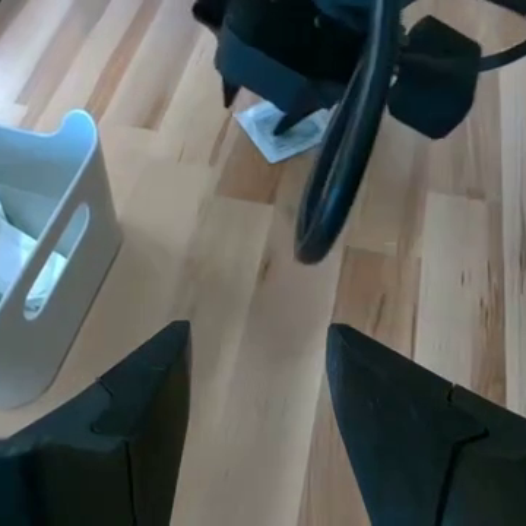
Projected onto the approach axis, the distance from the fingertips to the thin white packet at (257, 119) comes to 243 mm.
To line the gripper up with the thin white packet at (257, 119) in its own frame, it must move 40 mm up.
